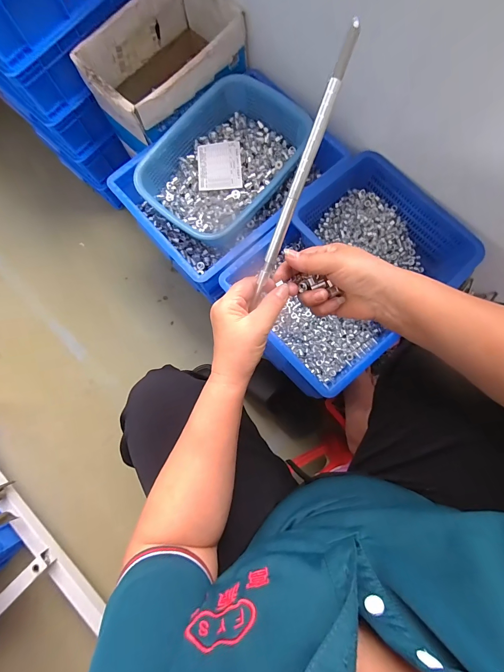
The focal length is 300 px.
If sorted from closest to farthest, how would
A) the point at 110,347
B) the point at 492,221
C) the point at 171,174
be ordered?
the point at 492,221 → the point at 171,174 → the point at 110,347

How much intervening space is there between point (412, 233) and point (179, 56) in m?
0.732

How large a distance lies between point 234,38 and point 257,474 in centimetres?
78.7

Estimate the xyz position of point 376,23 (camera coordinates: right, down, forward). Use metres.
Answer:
(0.201, -0.505, 0.489)

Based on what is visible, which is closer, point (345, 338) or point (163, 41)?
point (345, 338)

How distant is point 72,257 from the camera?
95.2 centimetres

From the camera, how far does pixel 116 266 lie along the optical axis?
938 millimetres

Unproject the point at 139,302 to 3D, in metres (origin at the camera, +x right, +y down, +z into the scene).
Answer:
(-0.331, -0.099, 0.891)

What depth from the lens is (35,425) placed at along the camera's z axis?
863 mm

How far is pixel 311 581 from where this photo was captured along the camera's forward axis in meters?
0.204

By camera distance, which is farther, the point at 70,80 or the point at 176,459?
the point at 70,80

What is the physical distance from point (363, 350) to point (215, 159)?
0.500m

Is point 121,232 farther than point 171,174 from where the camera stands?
Yes

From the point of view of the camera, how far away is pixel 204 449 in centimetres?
31.8

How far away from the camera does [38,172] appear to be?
1.002 meters

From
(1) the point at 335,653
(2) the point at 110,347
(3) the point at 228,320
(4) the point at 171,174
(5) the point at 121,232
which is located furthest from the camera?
(5) the point at 121,232

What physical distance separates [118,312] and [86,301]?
0.374 feet

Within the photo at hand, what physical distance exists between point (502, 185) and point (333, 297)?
17.45 inches

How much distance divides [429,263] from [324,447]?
1.586 ft

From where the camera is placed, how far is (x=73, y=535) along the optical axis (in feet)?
2.594

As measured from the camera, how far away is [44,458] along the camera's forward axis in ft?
2.776

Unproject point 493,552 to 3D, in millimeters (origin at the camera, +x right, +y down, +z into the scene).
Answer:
(149, 134, 187)

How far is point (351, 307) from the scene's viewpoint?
1.103 ft
